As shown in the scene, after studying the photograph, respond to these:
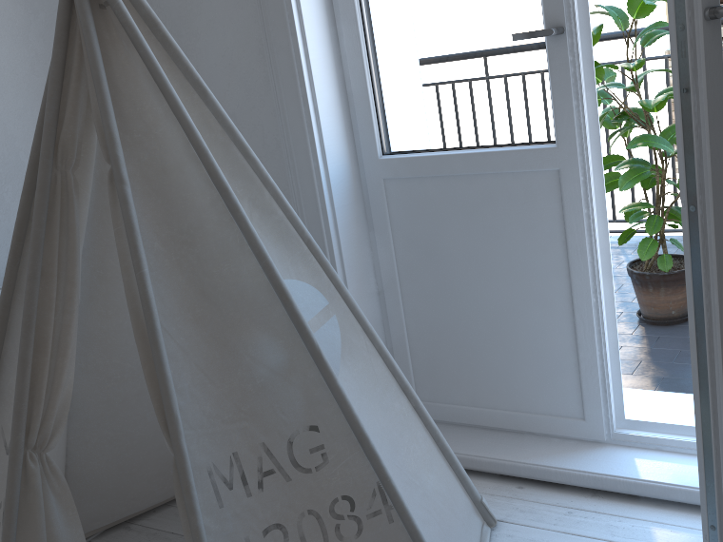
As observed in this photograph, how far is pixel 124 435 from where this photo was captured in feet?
6.84

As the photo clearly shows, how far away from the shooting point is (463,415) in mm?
2340

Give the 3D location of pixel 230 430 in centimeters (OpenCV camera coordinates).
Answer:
(-22, 27, 146)

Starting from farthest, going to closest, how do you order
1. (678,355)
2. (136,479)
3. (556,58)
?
(678,355) > (136,479) > (556,58)

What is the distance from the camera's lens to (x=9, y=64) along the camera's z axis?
2130 mm

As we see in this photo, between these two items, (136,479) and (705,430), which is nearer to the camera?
(705,430)

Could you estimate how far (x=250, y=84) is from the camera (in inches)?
88.6

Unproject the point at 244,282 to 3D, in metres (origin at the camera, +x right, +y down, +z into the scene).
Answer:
(-0.21, 0.02, 1.51)

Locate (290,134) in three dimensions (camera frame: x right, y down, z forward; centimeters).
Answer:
(-18, -35, 218)

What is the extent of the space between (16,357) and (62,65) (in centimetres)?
57

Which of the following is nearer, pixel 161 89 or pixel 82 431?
pixel 161 89

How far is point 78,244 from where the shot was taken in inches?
59.4

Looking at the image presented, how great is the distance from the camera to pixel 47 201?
4.83ft

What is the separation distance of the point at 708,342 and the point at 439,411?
1.14 meters

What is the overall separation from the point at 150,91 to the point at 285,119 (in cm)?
68

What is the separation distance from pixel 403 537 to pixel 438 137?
3.39ft

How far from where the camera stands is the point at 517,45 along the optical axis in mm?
1954

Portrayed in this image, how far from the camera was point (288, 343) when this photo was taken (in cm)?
151

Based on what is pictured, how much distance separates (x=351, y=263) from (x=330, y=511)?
891mm

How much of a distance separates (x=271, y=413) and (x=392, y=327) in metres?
0.93

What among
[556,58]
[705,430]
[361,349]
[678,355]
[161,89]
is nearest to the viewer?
[705,430]

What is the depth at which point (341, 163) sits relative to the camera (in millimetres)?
2227

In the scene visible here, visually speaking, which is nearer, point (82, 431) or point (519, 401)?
point (82, 431)
